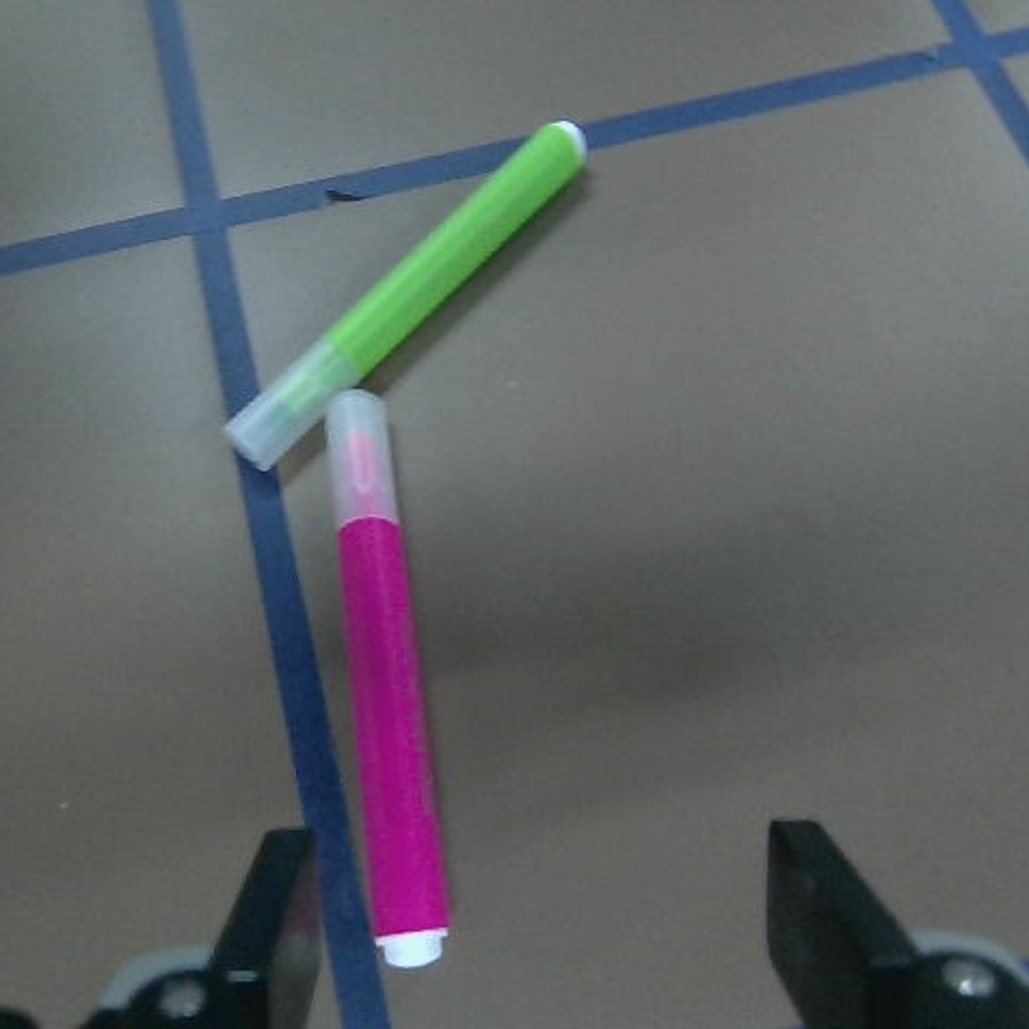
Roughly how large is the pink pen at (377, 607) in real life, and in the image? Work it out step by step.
Real size ≈ 13.5 cm
Edge pixels: (354, 392), (415, 964)
Size in the image = √((415 − 354)² + (964 − 392)²) = 575 px
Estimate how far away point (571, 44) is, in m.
0.314
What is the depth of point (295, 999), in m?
0.132
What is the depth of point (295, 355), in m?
0.275
